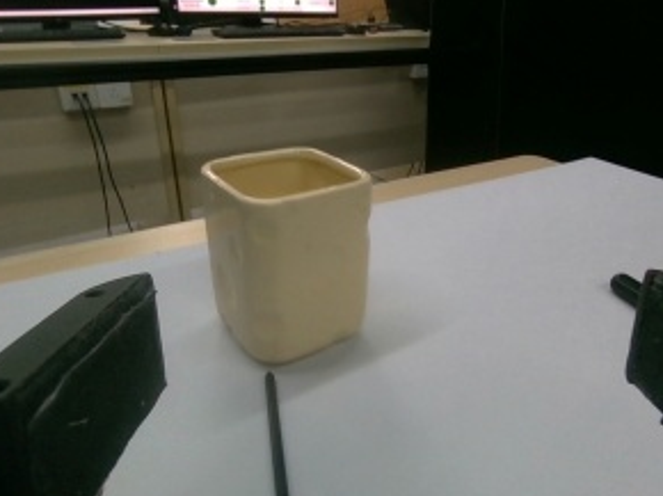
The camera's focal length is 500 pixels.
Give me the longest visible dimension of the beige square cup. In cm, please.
13.4 cm

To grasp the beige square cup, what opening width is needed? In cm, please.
9.4 cm

